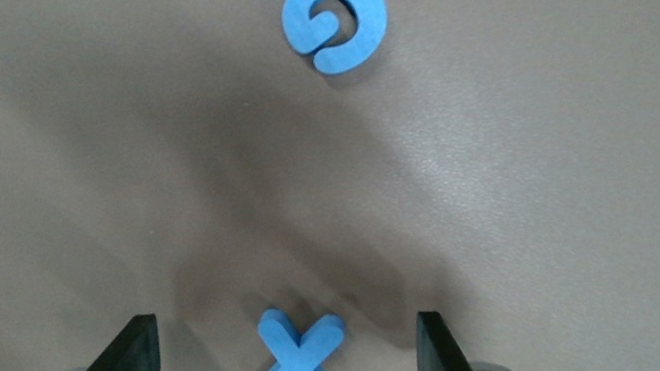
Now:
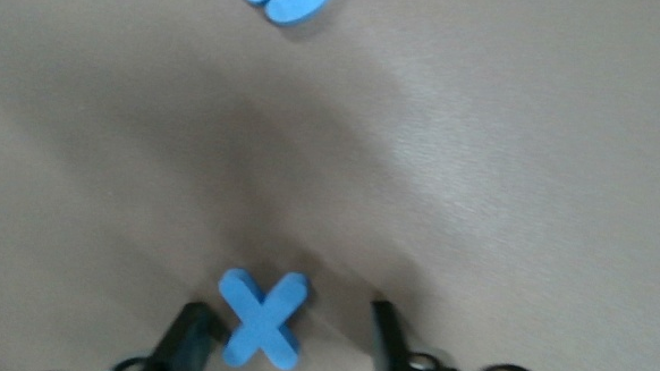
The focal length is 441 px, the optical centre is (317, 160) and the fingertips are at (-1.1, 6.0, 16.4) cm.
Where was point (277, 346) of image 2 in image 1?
out of view
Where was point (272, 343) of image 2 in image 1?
out of view
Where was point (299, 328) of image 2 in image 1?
[334, 370]
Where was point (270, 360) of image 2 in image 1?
out of view
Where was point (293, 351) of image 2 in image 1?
out of view
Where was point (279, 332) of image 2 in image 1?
out of view
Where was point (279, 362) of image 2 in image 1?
out of view
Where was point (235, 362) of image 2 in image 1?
out of view
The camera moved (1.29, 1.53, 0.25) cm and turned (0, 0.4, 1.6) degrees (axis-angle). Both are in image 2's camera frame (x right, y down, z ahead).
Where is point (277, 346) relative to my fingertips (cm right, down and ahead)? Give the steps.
Match in image 1: out of view, so can't triangulate
Depth ≈ 14.5 cm
Right of the camera = (x - centre x) × depth / focal length = (277 - 317) × 14.5 / 441 = -1.3 cm
Down from the camera = (y - centre y) × depth / focal length = (346 - 160) × 14.5 / 441 = 6.1 cm
Offset = (right, down, depth) - fingertips = (-1.3, 6.1, 14.5) - (-1.1, 6.0, 16.4) = (-0.2, 0.1, -1.9) cm
Would the fingertips close on that exact spot? yes
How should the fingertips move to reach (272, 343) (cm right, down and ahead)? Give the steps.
Match in image 1: out of view, so can't triangulate
Depth ≈ 14.4 cm
Right of the camera = (x - centre x) × depth / focal length = (272 - 317) × 14.4 / 441 = -1.5 cm
Down from the camera = (y - centre y) × depth / focal length = (343 - 160) × 14.4 / 441 = 6.0 cm
Offset = (right, down, depth) - fingertips = (-1.5, 6.0, 14.4) - (-1.1, 6.0, 16.4) = (-0.4, 0.0, -2.0) cm
Would the fingertips close on that exact spot? yes
